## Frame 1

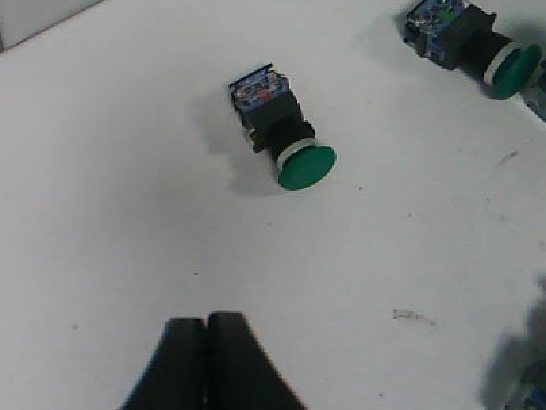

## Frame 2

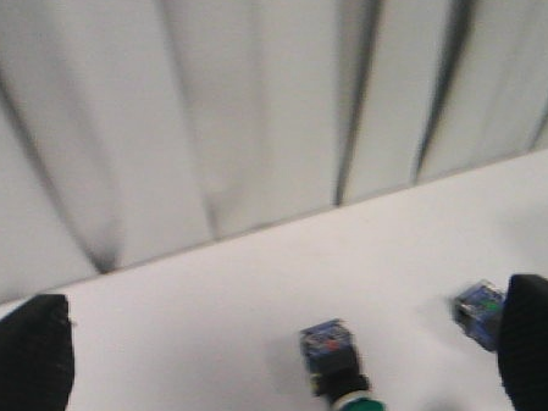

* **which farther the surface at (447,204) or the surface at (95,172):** the surface at (447,204)
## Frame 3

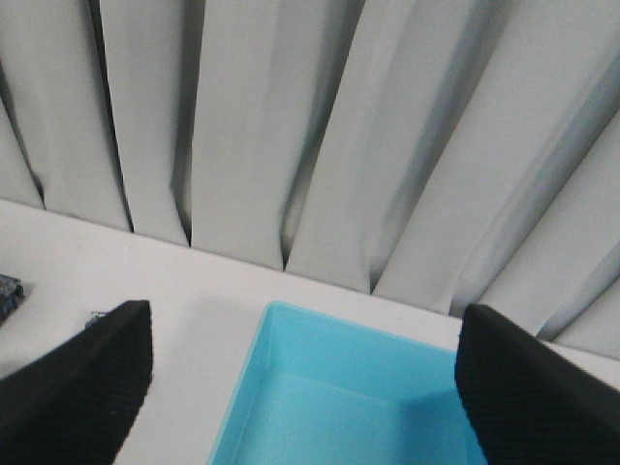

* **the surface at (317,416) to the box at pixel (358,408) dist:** 0.046 m
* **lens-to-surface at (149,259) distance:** 0.605 m
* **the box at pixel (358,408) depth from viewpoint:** 0.500 m
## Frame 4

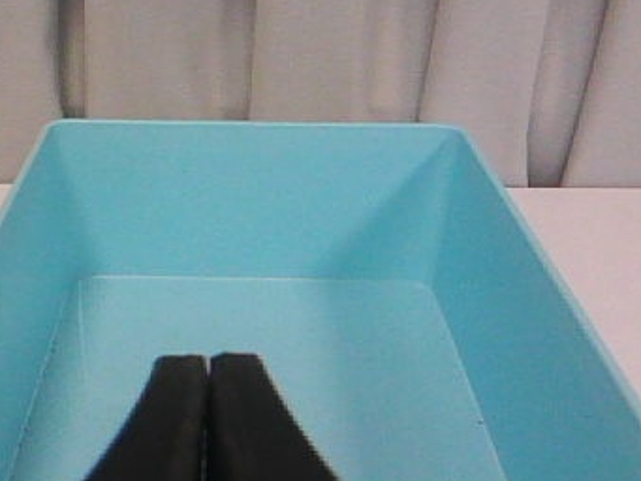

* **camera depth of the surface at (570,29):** 0.658 m
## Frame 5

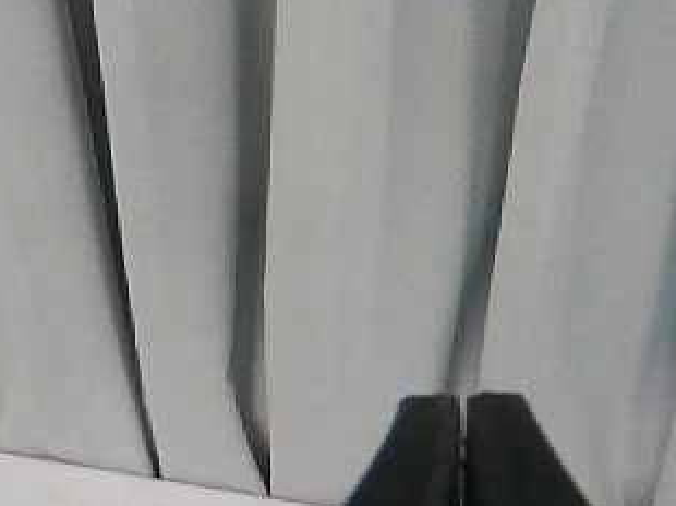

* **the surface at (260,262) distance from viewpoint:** 0.639 m
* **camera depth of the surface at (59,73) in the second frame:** 0.354 m
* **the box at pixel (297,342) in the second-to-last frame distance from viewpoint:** 0.518 m
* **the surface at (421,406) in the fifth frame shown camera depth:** 0.109 m
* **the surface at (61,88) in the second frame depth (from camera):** 0.362 m
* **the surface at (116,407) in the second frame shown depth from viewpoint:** 0.468 m
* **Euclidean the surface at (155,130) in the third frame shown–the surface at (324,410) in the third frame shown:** 0.334 m
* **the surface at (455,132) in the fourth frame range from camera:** 0.530 m
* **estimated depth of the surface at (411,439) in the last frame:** 0.100 m
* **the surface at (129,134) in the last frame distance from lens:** 0.577 m
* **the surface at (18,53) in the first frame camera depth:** 0.480 m
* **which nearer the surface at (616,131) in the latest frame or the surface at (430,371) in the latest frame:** the surface at (616,131) in the latest frame
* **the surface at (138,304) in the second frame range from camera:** 0.536 m
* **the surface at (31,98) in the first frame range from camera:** 0.467 m
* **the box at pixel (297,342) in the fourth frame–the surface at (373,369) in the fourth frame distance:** 0.044 m
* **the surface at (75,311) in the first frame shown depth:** 0.416 m
